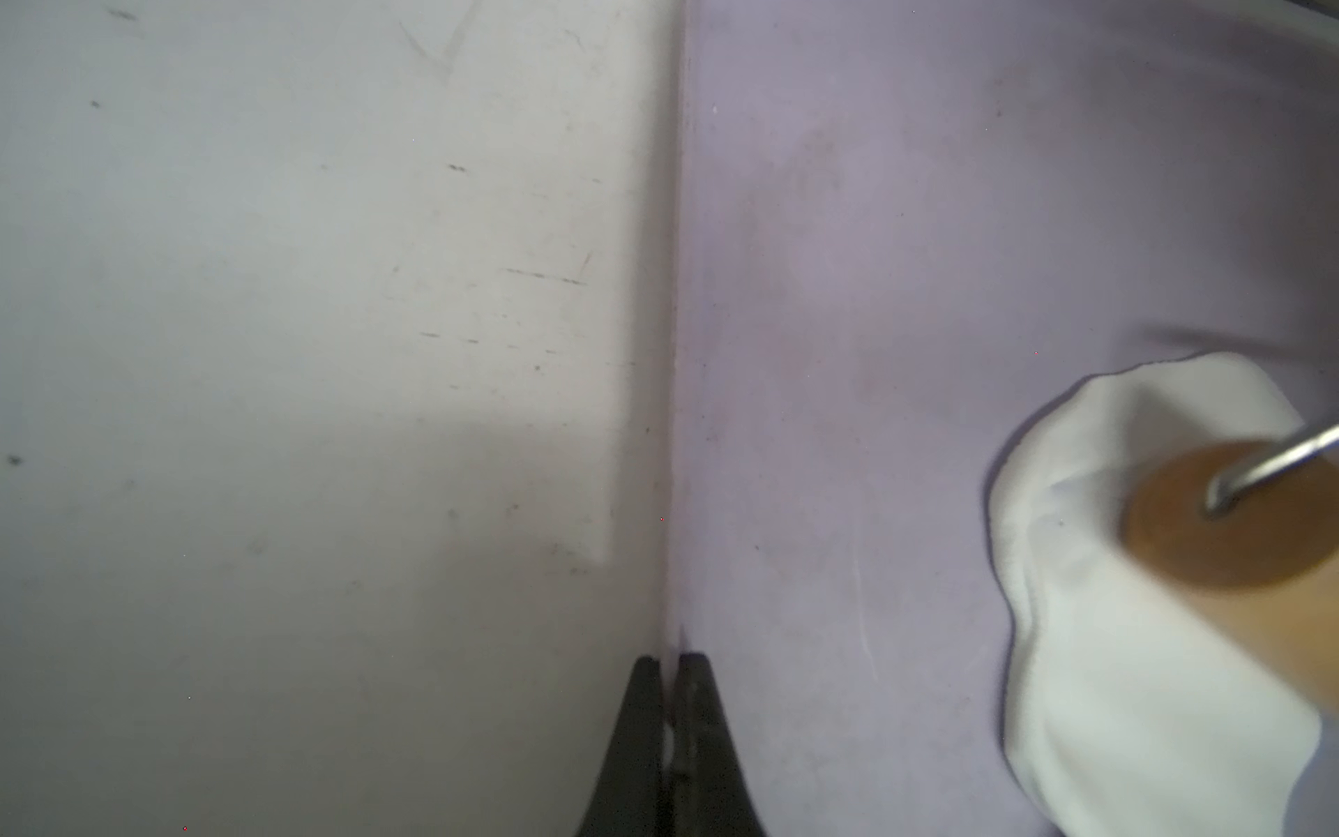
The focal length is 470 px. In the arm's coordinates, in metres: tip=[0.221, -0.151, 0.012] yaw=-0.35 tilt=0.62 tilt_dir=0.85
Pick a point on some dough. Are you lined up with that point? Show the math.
Dough: at (1129, 688)
Where the gripper would land if it went straight down: (661, 674)
Error right in the picture ≈ 0.114 m
Error up in the picture ≈ -0.012 m
Picture right, in the arm's axes = (cos(yaw), sin(yaw)) = (cos(-0.35), sin(-0.35)) = (0.939, -0.343)
Picture up, in the arm's axes = (-sin(yaw), cos(yaw)) = (0.343, 0.939)
Move = error right × picture right + error up × picture up = 0.114 × (0.939, -0.343) + (-0.012) × (0.343, 0.939) = (0.103, -0.050) m
Target = tip + move = (0.221, -0.151) + (0.103, -0.050) = (0.324, -0.201) m
Distance to move = √(0.103² + (-0.050)²) = 0.114 m
Lined up (within 0.02 m)? 0.114 ≥ 0.02, so no
